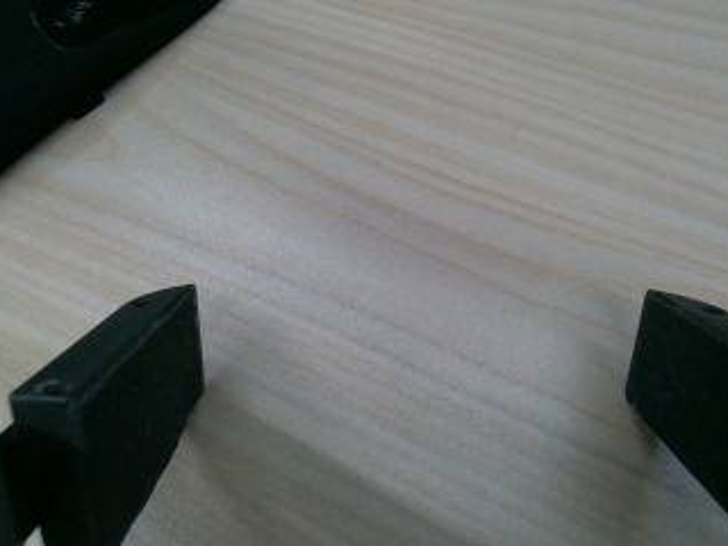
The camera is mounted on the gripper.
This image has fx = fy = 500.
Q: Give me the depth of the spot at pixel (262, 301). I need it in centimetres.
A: 11 centimetres.
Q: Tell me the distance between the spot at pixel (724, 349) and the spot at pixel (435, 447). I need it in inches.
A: 2 inches.
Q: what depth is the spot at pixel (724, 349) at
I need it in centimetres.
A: 7 centimetres.
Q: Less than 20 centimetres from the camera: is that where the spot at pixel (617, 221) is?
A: Yes.
